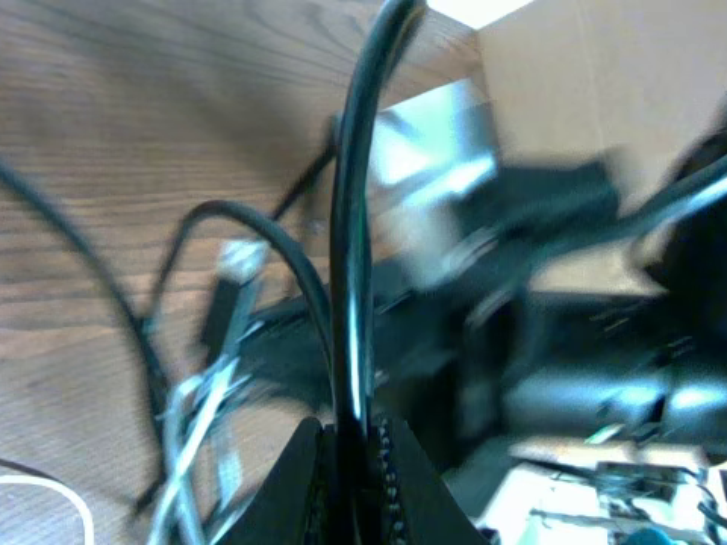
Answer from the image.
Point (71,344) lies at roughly 11.8 inches from the camera.
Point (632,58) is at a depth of 30.2 inches.
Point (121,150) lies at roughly 13.5 inches from the camera.
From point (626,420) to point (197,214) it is 12.8 inches.
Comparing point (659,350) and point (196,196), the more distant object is point (196,196).
